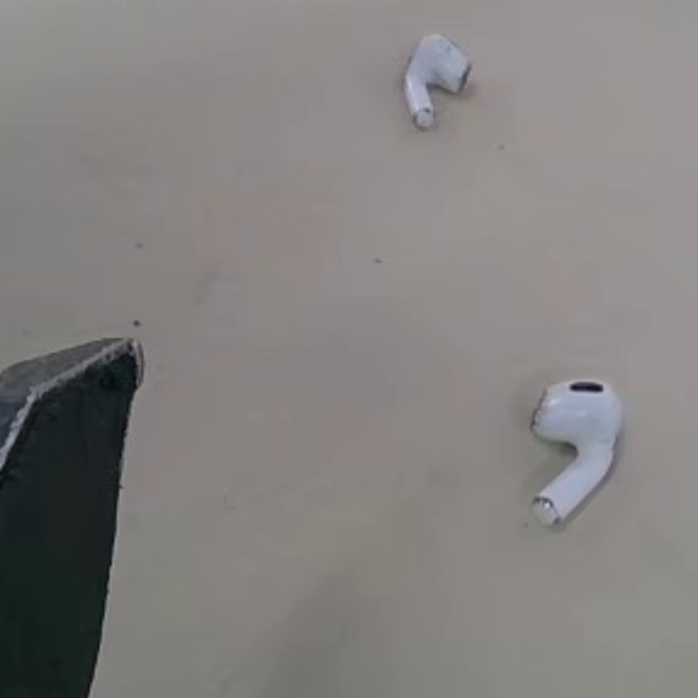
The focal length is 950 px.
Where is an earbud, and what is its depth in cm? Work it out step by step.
Pixel: (577, 414)
Opposite edges: (577, 380), (577, 507)
Apparent size = 507 - 380 = 127 px
Real size ≈ 2.3 cm
Depth = focal length · real size / apparent size = 950 · 2.3 / 127 = 17.2 cm
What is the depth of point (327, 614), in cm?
13.7
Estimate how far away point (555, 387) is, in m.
0.172
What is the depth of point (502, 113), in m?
0.237
